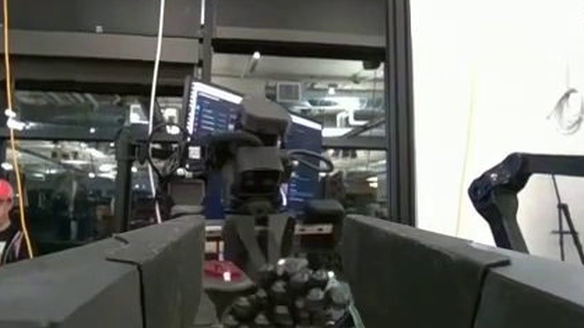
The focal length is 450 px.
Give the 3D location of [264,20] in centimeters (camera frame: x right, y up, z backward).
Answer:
(-21.0, 107.4, -336.4)

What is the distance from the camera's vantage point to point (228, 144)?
1.799 feet

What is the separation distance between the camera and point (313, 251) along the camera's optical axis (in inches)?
20.91

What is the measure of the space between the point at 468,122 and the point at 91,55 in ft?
8.340

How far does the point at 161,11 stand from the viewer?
3.070 m

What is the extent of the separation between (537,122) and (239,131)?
9.932 ft

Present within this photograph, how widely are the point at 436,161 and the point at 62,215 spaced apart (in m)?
2.587

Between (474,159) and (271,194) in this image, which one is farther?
(474,159)

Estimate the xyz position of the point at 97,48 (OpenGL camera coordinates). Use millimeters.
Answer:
(-1329, 792, -2933)

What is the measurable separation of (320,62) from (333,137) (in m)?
0.660

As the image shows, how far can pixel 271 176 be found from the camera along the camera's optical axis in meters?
0.489

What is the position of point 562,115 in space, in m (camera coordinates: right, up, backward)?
(1.697, 0.311, -3.074)

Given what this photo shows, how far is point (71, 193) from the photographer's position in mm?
3102

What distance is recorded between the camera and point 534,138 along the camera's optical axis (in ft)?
10.067

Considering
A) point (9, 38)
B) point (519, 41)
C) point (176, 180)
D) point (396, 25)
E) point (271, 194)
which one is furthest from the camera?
point (519, 41)

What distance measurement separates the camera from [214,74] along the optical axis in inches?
138.48

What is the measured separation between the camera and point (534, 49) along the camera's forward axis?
3.145 metres

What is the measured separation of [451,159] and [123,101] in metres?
2.329

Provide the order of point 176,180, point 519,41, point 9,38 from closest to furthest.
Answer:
1. point 176,180
2. point 9,38
3. point 519,41

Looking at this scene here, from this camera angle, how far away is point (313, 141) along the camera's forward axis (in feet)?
4.927

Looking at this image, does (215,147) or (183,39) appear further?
(183,39)

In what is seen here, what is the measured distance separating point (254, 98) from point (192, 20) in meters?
2.941
